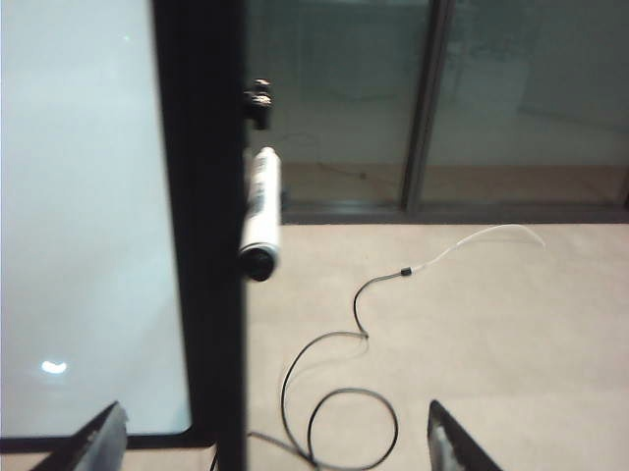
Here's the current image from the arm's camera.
Operator: Please report the distance between the lens and the marker pen. Answer in metres. Number only.
Robot: 0.21
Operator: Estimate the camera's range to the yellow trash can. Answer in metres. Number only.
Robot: yellow trash can not found
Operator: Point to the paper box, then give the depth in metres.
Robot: not found
